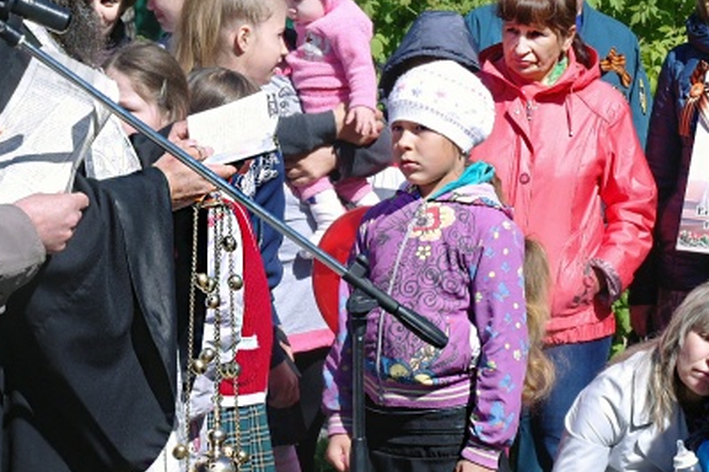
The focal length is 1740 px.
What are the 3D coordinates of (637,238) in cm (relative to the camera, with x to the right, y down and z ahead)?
(88, 1, 542)

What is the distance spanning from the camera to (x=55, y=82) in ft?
11.3

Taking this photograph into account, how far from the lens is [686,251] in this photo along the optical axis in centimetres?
556

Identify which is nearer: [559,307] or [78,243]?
[78,243]

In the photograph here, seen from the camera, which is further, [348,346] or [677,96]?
[677,96]

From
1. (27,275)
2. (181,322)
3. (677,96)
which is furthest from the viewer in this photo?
(677,96)

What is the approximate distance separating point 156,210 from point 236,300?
555mm

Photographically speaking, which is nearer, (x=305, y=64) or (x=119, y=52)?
(x=119, y=52)

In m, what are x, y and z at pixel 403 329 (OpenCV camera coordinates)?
(0.13, 0.25, 4.61)

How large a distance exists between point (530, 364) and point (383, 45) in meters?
2.32

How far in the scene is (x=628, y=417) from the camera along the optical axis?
189 inches

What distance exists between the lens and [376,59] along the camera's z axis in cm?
690

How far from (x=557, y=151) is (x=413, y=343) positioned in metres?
1.10

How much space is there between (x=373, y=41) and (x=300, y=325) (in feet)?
6.06

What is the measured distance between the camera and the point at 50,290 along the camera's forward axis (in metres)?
3.42

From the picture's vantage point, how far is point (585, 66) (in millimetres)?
5564

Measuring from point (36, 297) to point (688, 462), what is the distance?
1.95 meters

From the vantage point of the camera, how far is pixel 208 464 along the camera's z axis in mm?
3911

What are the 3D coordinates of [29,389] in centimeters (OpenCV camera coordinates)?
(-66, 31, 350)

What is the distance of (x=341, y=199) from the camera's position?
5.88 m

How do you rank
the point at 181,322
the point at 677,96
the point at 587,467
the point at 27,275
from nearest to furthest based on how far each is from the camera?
1. the point at 27,275
2. the point at 181,322
3. the point at 587,467
4. the point at 677,96

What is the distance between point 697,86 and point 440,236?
4.42 ft

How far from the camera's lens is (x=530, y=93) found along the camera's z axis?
5.47 meters
